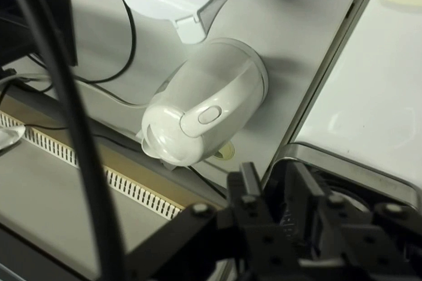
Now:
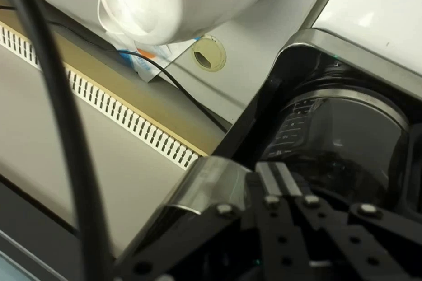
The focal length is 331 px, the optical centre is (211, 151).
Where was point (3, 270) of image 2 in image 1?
out of view
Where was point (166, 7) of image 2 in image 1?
[192, 145]
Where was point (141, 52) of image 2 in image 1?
hidden
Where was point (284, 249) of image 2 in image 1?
on the gripper
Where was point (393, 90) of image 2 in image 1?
[356, 186]
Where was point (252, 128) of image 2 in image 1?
hidden
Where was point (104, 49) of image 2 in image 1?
[136, 151]
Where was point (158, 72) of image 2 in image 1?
hidden
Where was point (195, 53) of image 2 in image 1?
hidden
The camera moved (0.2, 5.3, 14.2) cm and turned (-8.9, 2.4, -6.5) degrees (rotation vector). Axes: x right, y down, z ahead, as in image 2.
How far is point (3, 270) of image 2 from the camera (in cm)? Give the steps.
Same point in image 1: out of view, so can't triangulate
Estimated depth ≈ 47.6 cm
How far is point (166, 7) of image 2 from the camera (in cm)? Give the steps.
Same point in image 1: (192, 145)
Lens distortion: small
Corrected for the turn = (192, 145) rotated by (8.9, -2.4, 6.5) degrees = (181, 90)
Parallax in y = 90 − 7 = 83 px
Pixels from centre = 90 − 151 = -61 px
Depth = (focal length × move down − pixels from centre × move ahead) ÷ parallax = (331 × 5.3 − (-61) × 14.2) ÷ 83 = (1754.3 − (-866.2)) ÷ 83 = 2620.5 ÷ 83 = 31.6 cm
